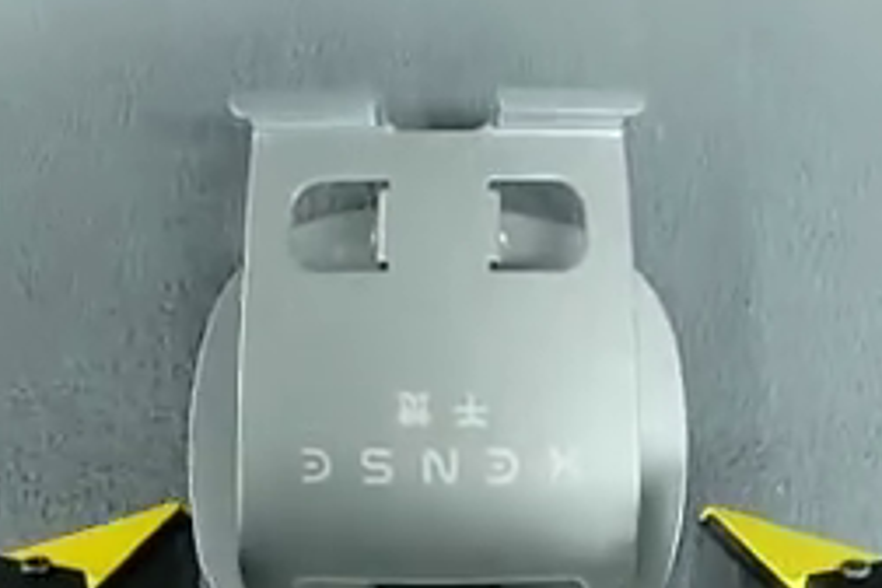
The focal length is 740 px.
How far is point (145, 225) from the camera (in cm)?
12.7
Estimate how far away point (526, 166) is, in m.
0.11
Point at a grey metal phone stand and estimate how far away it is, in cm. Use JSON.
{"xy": [439, 432], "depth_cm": 10.1}
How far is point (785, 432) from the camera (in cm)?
11.8
